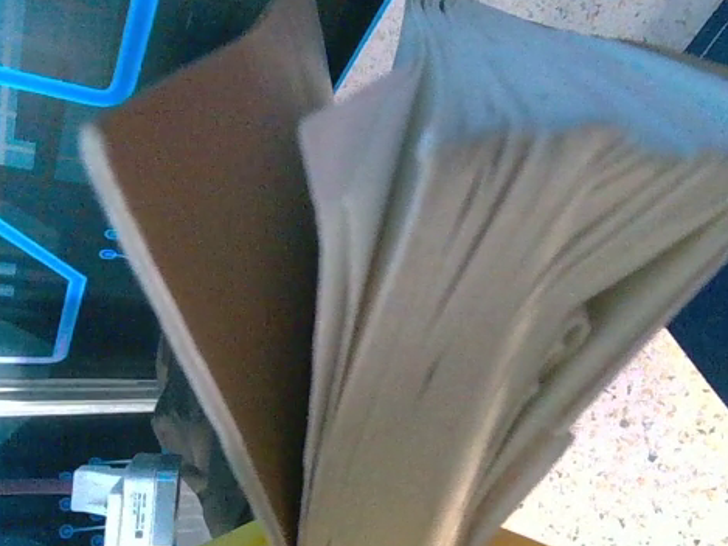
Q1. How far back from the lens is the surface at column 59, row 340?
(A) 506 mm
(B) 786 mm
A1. B

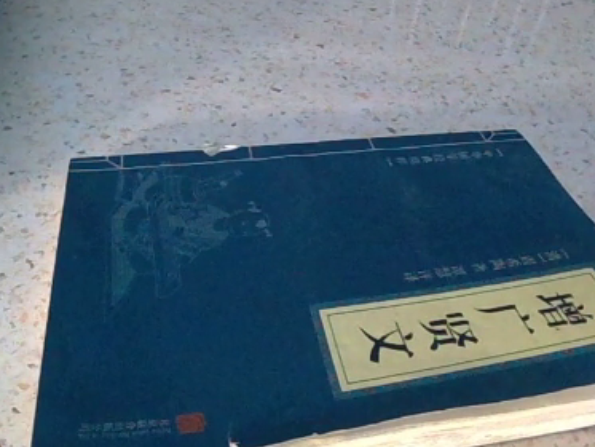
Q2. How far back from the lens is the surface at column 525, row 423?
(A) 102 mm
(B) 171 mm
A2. B

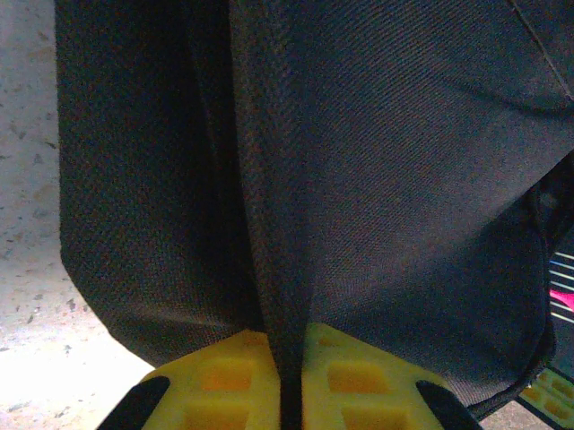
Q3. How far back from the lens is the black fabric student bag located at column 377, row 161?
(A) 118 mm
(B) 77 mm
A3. A

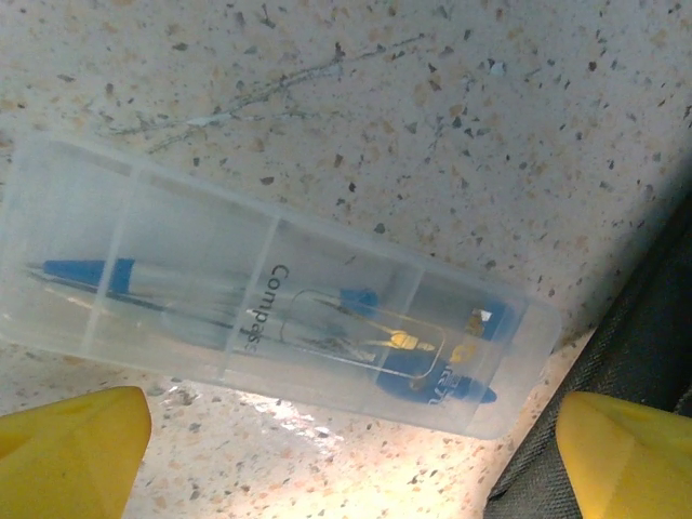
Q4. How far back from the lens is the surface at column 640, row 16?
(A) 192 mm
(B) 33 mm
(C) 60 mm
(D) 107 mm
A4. D

